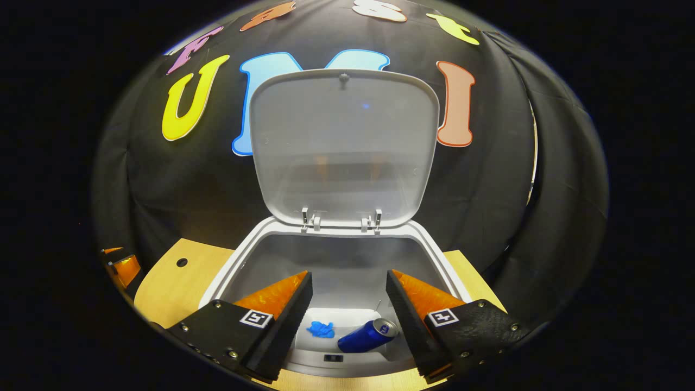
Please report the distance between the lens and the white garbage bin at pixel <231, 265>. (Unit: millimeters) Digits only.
128

